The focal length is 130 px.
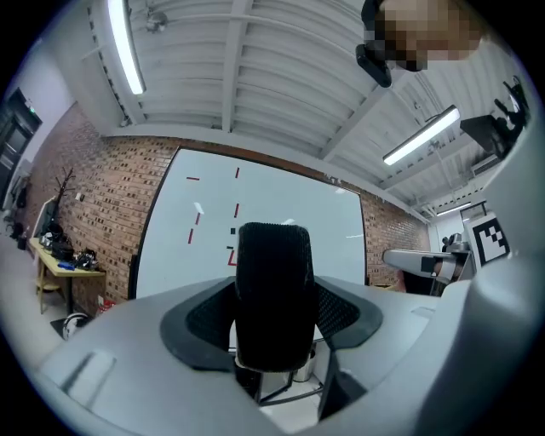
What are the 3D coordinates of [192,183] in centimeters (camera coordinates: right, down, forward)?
(-36.5, -15.1, 52.6)

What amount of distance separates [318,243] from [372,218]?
1.91 metres

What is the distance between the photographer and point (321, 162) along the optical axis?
6.038 feet

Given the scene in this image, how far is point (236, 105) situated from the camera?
4.287 ft

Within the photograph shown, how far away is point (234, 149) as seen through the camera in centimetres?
146.9

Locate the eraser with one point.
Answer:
(274, 285)

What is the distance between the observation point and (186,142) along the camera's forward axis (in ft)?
4.31

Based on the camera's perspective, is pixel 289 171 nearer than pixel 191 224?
No

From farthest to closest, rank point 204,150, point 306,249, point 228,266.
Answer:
point 204,150 → point 228,266 → point 306,249

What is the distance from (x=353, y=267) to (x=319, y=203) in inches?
16.69

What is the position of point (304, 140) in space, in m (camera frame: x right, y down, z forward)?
(0.493, -1.168, 1.792)

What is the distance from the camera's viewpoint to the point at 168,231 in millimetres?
443

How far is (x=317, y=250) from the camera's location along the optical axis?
0.60 metres

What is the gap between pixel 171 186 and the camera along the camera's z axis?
49.3cm

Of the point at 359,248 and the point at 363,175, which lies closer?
the point at 359,248

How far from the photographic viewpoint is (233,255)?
1.627ft

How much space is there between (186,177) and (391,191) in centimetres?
384.1

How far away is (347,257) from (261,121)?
6.139 feet
